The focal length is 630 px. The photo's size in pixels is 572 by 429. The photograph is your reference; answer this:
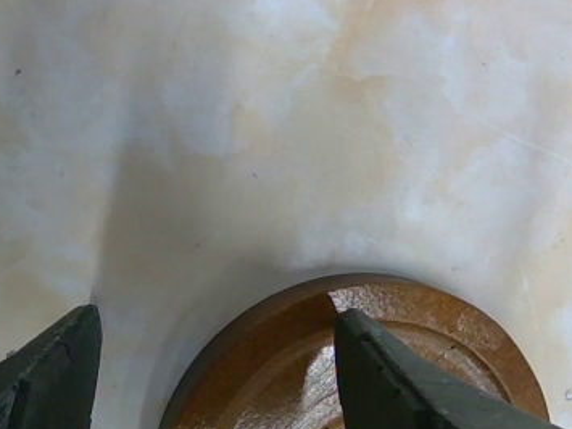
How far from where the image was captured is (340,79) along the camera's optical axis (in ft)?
0.529

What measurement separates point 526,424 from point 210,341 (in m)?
0.088

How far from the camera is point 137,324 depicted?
15.0cm

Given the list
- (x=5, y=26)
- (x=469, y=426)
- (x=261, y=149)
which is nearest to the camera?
(x=469, y=426)

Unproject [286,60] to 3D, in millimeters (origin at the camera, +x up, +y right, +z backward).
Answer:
(37, 0, -156)

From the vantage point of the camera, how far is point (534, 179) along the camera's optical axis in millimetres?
180

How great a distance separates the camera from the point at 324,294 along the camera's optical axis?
15.6cm

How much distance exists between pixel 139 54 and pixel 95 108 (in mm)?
16

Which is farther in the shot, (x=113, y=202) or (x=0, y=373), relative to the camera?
(x=113, y=202)

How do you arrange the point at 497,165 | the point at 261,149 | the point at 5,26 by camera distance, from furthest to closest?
1. the point at 497,165
2. the point at 261,149
3. the point at 5,26

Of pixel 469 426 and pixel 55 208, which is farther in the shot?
pixel 55 208

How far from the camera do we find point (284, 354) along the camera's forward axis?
15.4cm

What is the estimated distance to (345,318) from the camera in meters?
0.136

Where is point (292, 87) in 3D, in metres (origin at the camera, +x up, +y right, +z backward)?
(0.031, 0.001, -0.158)

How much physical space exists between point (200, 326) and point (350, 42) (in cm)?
8.0

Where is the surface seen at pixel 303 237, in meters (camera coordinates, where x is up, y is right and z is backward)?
(-0.006, 0.004, -0.161)

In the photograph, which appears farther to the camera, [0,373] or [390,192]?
[390,192]

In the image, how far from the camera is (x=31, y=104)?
0.456 ft

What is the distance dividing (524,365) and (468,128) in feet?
0.212

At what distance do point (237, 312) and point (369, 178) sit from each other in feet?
0.158

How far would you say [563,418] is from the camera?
19.0cm

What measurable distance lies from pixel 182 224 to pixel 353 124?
0.164 feet

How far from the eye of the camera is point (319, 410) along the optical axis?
0.523 ft
